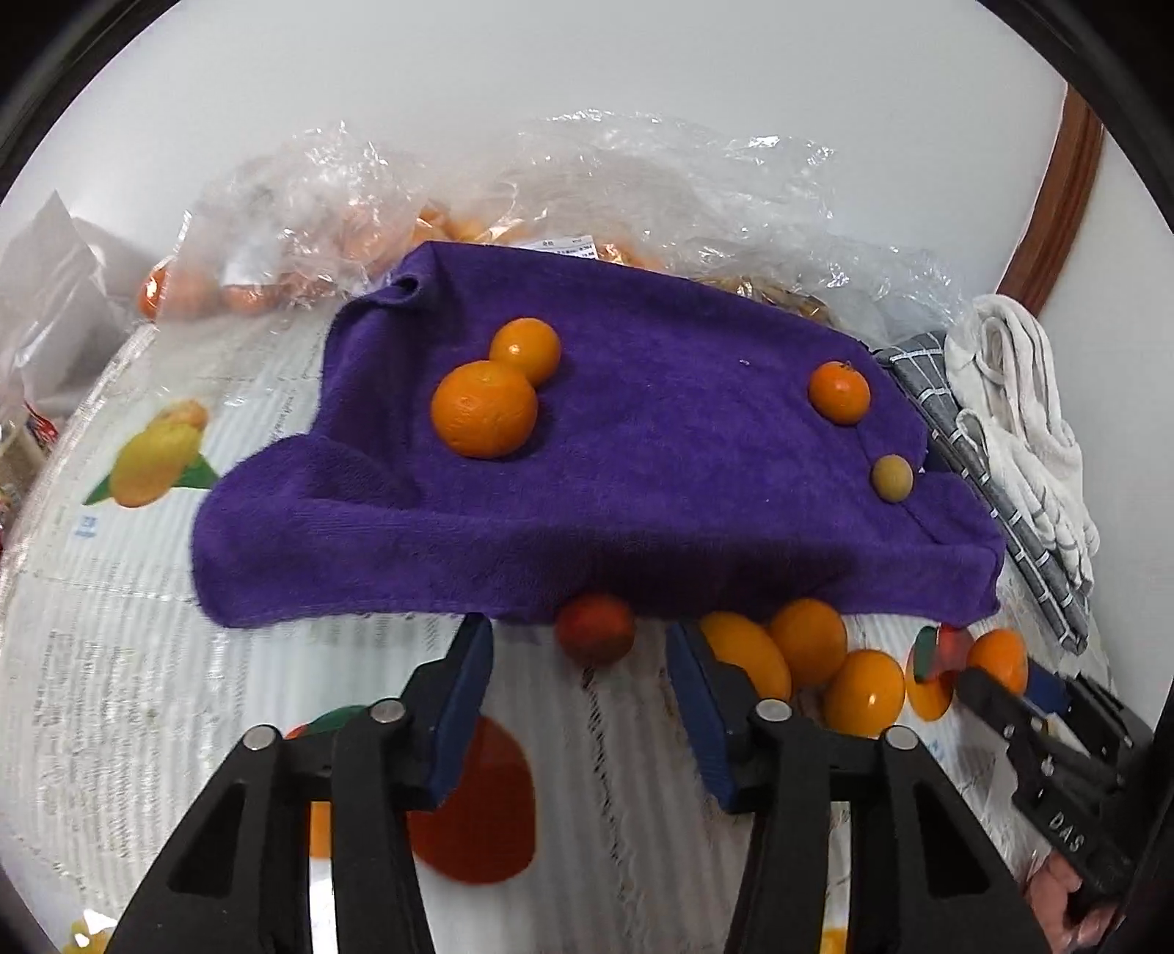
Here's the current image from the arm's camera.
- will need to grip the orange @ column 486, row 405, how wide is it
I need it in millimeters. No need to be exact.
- approx. 39 mm
